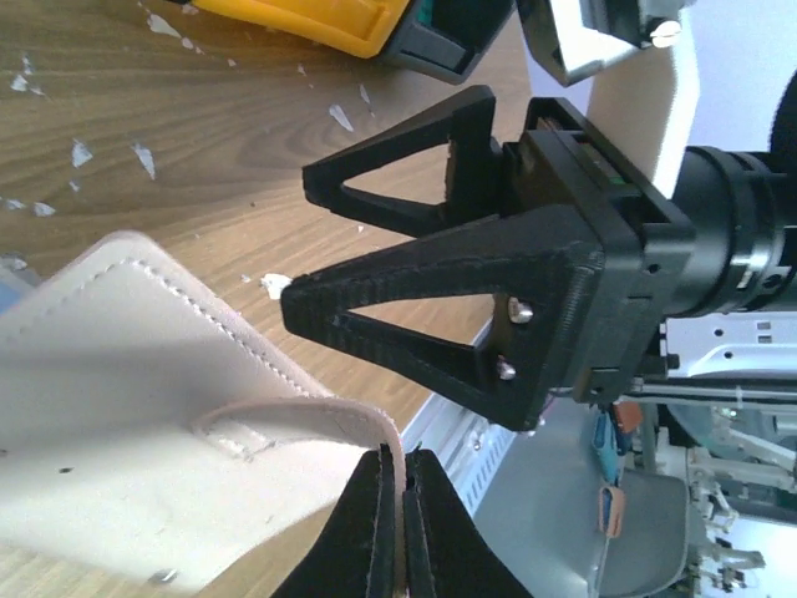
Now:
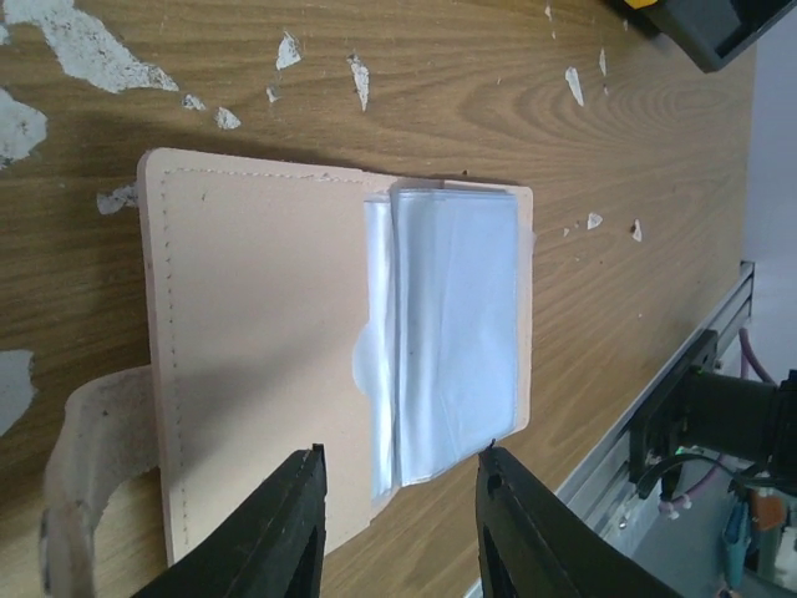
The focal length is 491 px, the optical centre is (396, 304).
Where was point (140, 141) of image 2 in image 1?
out of view
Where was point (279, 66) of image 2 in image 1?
[76, 165]
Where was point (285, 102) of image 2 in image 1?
[87, 188]
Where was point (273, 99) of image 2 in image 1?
[76, 188]
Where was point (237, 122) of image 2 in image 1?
[52, 210]
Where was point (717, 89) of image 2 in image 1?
[489, 87]
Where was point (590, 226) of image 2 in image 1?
hidden
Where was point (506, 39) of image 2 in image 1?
[266, 99]
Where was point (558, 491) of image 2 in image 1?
[406, 429]
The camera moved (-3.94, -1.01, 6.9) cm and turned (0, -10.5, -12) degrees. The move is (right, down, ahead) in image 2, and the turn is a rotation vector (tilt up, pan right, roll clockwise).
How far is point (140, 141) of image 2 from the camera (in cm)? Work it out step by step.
Match in image 1: out of view, so can't triangulate
Estimated depth ~ 10.1 cm
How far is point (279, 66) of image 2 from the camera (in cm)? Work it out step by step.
Match in image 1: (76, 165)
Lens distortion: small
Without the rotation = (76, 165) rotated by (0, 10.5, 12) degrees = (222, 128)
Shift in y = 128 - 66 = 62 px
Pixels from centre = 128 - 304 = -176 px
Depth = (focal length * move down - pixels from centre * move ahead) / shift = (491 * (-1.01) - (-176) * 6.9) / 62 = (-495.91 - (-1214.4)) / 62 = 718.49 / 62 = 11.6 cm
